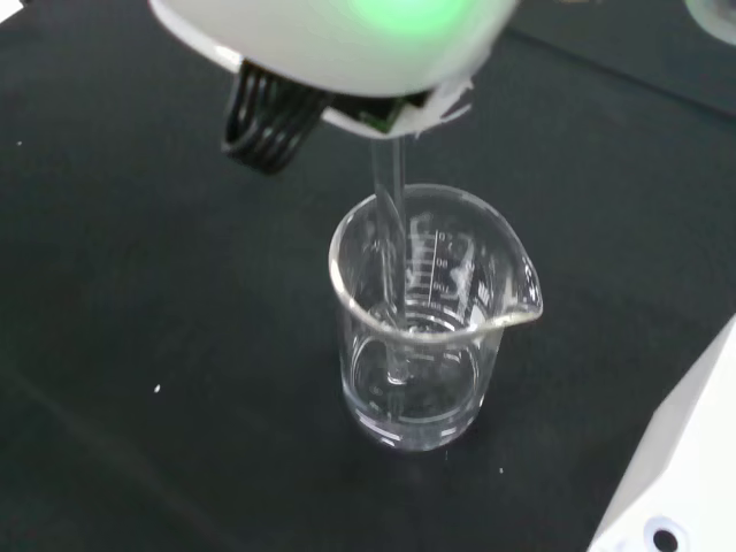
> Between the surface at (x=376, y=280) and the surface at (x=66, y=329), what's closest to the camera?
the surface at (x=376, y=280)
> Does this frame include the rod? (yes/no)
yes
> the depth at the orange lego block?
not in this picture
